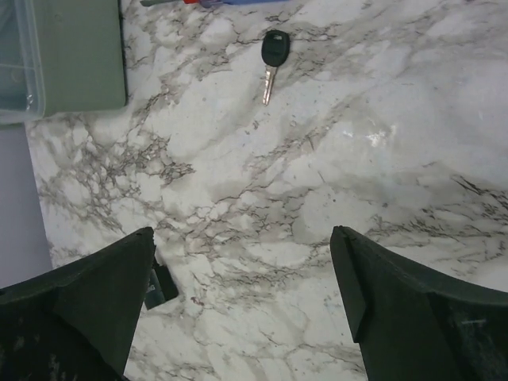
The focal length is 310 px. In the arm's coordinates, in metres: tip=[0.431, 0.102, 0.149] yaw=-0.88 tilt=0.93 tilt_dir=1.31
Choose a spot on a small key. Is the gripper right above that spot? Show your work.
Small key: pixel (275, 43)
Going straight down, the gripper lands at: (351, 195)
Error right in the picture ≈ -0.066 m
Error up in the picture ≈ 0.127 m
Picture right, in the arm's axes = (cos(yaw), sin(yaw)) = (cos(-0.88), sin(-0.88)) = (0.637, -0.771)
Picture up, in the arm's axes = (-sin(yaw), cos(yaw)) = (0.771, 0.637)
Move = error right × picture right + error up × picture up = -0.066 × (0.637, -0.771) + 0.127 × (0.771, 0.637) = (0.056, 0.132) m
Target = tip + move = (0.431, 0.102) + (0.056, 0.132) = (0.487, 0.234) m
Distance to move = √(0.056² + 0.132²) = 0.143 m
Lined up (within 0.02 m)? 0.143 ≥ 0.02, so no
